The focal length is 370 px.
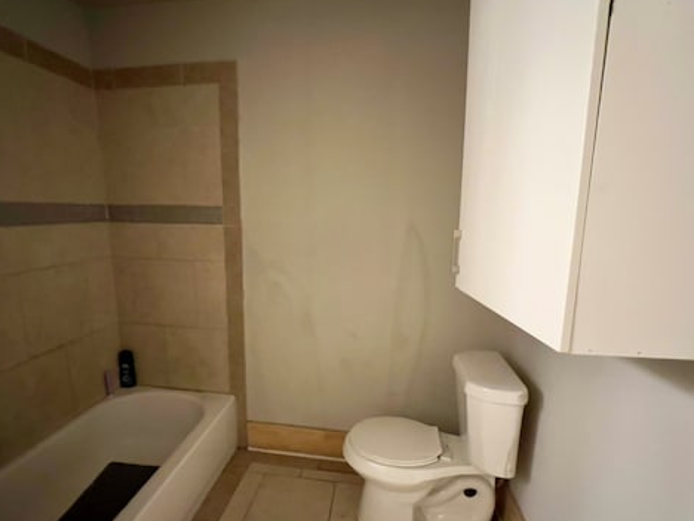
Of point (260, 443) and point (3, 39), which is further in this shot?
point (260, 443)

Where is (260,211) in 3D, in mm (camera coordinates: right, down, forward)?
(-451, -238, 1859)

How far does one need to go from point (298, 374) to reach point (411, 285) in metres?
0.76

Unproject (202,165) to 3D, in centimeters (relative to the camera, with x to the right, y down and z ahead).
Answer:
(-75, -47, 186)

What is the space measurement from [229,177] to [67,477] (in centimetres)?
161

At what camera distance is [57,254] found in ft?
5.21

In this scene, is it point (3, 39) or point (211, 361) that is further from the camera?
point (211, 361)

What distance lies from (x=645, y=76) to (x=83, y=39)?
2312mm

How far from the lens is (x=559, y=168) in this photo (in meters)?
0.59

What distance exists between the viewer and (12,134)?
4.62 ft

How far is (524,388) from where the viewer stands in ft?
4.32

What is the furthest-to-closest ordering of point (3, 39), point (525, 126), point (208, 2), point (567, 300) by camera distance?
1. point (208, 2)
2. point (3, 39)
3. point (525, 126)
4. point (567, 300)

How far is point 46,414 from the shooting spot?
150cm

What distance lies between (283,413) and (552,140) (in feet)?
5.94

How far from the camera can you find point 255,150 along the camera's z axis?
1.83 meters

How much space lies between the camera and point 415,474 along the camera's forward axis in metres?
1.38

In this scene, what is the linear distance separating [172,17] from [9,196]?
3.71 ft

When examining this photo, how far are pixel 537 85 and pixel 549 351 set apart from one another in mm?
947

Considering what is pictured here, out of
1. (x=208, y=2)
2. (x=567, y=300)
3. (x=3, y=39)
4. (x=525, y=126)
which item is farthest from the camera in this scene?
(x=208, y=2)

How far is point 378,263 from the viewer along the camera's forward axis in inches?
72.2

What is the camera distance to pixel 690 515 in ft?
2.25

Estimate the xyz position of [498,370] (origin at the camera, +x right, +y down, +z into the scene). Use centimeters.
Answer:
(58, 44, 146)

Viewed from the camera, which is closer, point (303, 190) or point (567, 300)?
point (567, 300)
